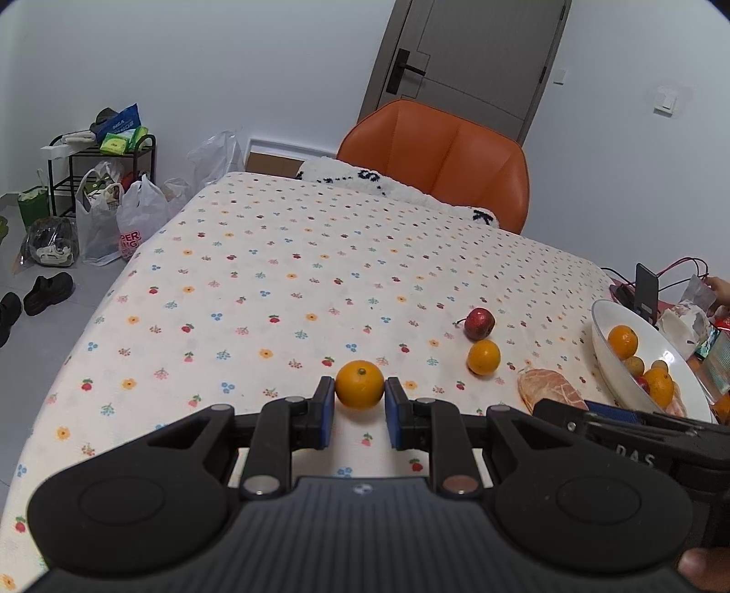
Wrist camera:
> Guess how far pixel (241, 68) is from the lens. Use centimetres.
125.1 centimetres.
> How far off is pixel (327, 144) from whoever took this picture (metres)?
1.558 metres.
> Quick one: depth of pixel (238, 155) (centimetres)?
138.2 centimetres.
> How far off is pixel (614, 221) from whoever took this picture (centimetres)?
100.8 centimetres.
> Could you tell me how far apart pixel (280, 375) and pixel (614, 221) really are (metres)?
1.354 metres.
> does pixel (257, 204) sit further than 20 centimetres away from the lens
Yes.
